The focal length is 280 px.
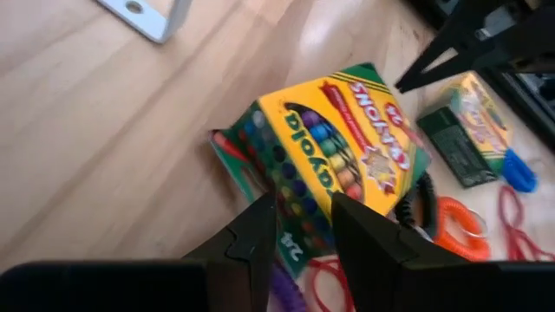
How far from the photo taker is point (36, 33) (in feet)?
0.344

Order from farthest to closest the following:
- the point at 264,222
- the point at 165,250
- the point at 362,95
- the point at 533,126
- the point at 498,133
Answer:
the point at 533,126
the point at 498,133
the point at 362,95
the point at 165,250
the point at 264,222

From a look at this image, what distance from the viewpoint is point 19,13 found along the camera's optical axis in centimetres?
10.5

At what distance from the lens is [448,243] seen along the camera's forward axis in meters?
0.185

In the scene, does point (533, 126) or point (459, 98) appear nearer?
point (459, 98)

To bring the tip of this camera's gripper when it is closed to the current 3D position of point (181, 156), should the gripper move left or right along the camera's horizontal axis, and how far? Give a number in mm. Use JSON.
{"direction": "left", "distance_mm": 51}

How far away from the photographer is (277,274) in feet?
0.384

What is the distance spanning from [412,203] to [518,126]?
0.322m

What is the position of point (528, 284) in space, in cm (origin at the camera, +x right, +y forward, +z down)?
(3.1, 3.5, 1.6)

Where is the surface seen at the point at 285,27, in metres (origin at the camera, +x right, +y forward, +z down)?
(0.004, 0.188, -0.088)

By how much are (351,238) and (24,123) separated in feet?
0.370

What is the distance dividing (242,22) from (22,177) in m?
0.132

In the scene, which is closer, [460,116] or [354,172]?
[354,172]

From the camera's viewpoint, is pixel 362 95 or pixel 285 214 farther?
pixel 362 95

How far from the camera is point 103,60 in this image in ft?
0.376

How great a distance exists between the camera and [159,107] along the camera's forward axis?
12.0 centimetres

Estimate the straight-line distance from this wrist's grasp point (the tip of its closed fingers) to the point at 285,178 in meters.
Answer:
0.014

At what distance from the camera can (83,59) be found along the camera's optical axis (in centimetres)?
11.0

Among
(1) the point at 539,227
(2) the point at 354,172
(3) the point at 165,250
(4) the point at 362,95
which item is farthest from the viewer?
(1) the point at 539,227

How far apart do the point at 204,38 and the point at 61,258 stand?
0.380 feet

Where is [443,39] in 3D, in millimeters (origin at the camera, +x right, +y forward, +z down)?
(96, 163, -70)

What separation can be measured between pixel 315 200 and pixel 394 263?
0.163 ft

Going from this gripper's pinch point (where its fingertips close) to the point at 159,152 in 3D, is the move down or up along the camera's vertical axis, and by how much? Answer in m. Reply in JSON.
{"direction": "up", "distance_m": 0.021}

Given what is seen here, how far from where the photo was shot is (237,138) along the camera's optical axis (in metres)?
0.122

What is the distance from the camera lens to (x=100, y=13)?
0.121 m

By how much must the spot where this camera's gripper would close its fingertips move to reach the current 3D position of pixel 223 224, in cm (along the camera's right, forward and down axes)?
(-3.3, 0.6, 0.8)
